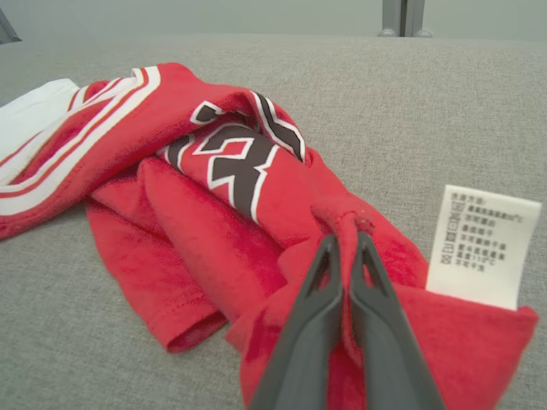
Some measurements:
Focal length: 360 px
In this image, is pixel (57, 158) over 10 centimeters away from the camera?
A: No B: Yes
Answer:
B
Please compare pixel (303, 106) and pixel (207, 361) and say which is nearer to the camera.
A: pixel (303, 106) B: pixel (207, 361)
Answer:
B
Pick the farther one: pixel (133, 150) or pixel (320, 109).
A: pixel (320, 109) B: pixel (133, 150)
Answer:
A
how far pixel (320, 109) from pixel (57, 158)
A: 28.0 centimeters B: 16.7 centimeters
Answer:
B
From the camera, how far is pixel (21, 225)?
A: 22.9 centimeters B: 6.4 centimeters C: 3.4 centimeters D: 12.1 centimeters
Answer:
A
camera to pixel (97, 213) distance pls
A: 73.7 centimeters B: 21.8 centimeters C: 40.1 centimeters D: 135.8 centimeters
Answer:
B
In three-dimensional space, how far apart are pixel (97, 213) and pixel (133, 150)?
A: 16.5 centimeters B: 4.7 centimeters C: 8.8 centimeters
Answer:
B
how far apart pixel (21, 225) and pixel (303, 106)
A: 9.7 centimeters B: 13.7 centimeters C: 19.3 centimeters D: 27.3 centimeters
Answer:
C
